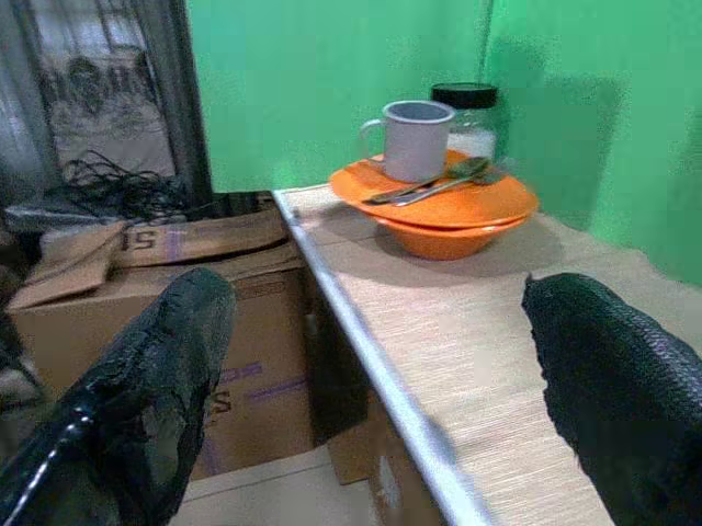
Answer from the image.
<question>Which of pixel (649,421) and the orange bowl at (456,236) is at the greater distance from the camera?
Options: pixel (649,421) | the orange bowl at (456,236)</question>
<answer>the orange bowl at (456,236)</answer>
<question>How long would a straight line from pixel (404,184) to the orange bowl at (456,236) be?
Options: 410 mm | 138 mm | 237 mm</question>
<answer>138 mm</answer>
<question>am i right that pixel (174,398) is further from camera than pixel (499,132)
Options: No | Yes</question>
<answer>No</answer>
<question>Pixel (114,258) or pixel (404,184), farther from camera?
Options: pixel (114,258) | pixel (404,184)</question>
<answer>pixel (114,258)</answer>
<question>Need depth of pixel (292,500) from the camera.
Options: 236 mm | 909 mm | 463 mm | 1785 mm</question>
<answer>909 mm</answer>
